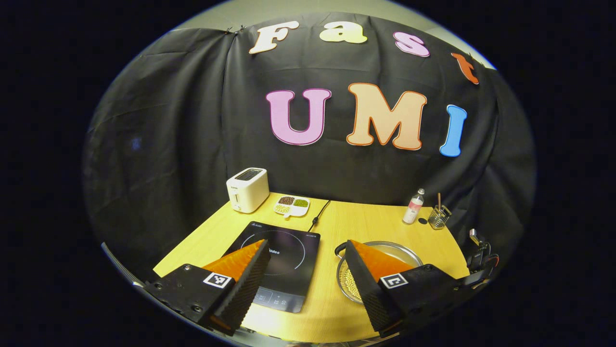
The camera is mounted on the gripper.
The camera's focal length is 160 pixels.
Tell me the distance between the small divided dish located at (x=291, y=206) and the bottle located at (x=413, y=206). (in centimeters) ~52.7 cm.
The point at (x=215, y=75) and the point at (x=208, y=233): which one is nearer to the camera? The point at (x=208, y=233).
please estimate depth for the induction cooktop located at (x=284, y=265)
(in centimeters) ~34.2 cm.
From where the camera is, is the point at (x=266, y=160) the more distant one compared to the toaster located at (x=247, y=189)? Yep.
